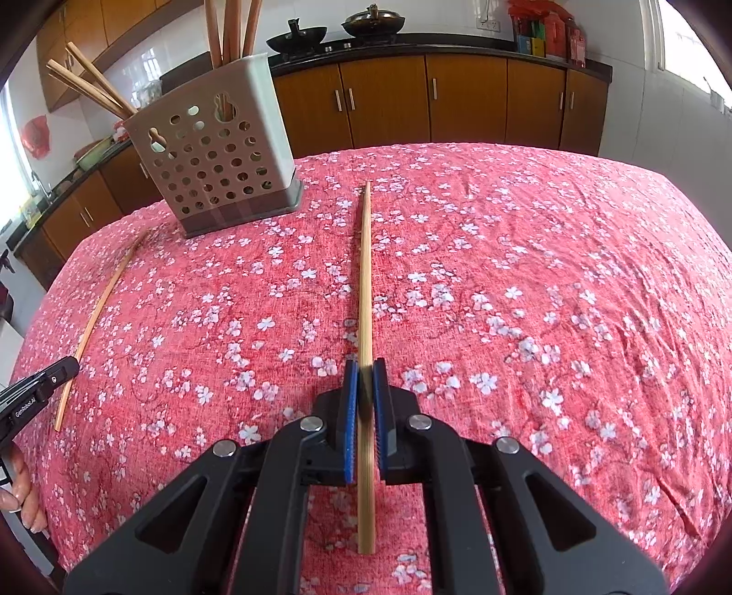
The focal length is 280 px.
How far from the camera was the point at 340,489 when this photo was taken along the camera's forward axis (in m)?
0.10

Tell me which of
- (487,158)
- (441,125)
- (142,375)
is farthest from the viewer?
(441,125)

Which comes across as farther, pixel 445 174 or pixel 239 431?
pixel 445 174

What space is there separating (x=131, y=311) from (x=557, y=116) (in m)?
1.84

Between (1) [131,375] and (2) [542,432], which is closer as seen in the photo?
(2) [542,432]

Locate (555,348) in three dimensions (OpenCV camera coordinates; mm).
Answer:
(102, 27, 125)

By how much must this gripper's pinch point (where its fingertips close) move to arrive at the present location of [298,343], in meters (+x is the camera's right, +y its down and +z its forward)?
(-0.038, -0.012, 0.022)

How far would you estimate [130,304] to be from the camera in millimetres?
199

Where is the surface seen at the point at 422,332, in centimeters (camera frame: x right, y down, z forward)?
(3.0, 1.8, 14.5)

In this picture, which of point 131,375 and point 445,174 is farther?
point 445,174

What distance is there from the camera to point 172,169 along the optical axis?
190 mm

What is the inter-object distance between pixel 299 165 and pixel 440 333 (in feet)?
0.91

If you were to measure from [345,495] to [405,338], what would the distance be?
83mm

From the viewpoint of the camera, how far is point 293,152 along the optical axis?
1.23 metres

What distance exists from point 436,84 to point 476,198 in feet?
3.96

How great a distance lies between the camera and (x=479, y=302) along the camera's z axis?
152mm

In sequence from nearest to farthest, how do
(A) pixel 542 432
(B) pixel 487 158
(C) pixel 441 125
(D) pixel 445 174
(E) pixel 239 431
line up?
(A) pixel 542 432, (E) pixel 239 431, (D) pixel 445 174, (B) pixel 487 158, (C) pixel 441 125

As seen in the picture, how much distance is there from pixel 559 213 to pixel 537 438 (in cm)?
19.8

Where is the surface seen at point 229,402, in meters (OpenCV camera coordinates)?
(-0.072, 0.056, 0.131)

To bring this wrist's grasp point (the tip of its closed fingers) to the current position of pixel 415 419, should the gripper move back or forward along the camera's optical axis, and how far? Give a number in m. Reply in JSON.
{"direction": "back", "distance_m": 0.056}

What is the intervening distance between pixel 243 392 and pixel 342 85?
4.317ft

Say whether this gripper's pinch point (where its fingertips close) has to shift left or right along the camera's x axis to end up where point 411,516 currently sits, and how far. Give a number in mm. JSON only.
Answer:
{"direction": "right", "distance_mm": 18}

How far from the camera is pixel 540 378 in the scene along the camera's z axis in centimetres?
11.7

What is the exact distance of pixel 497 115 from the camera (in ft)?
3.61

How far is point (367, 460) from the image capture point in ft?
0.33

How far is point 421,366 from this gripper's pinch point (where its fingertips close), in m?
0.03

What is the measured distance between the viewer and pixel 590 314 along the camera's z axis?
13.2 centimetres
